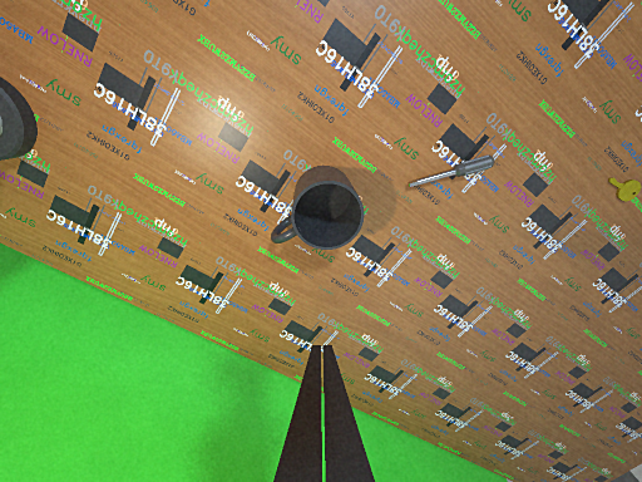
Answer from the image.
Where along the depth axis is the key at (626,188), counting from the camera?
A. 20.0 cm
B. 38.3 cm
B. 38.3 cm
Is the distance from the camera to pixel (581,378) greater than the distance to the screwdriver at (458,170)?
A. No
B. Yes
B. Yes
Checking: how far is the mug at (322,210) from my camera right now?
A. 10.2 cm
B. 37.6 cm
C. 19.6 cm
B. 37.6 cm
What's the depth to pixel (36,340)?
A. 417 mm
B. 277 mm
A. 417 mm
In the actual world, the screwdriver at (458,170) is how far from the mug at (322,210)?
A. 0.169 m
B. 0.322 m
A. 0.169 m
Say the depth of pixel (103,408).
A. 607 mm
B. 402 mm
B. 402 mm
